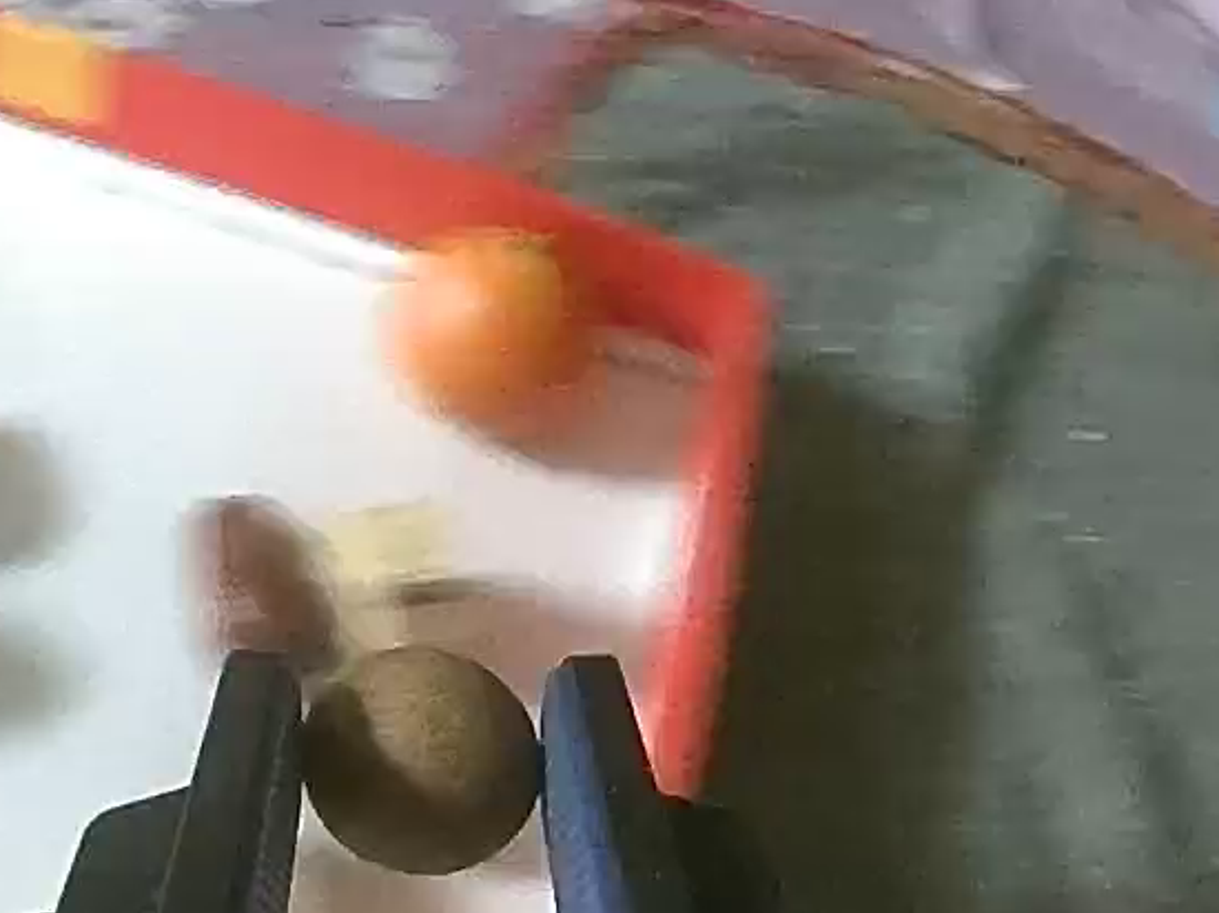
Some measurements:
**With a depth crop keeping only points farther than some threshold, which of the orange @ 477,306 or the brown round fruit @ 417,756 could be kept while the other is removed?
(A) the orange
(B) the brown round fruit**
A

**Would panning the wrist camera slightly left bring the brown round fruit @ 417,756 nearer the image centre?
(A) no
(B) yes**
B

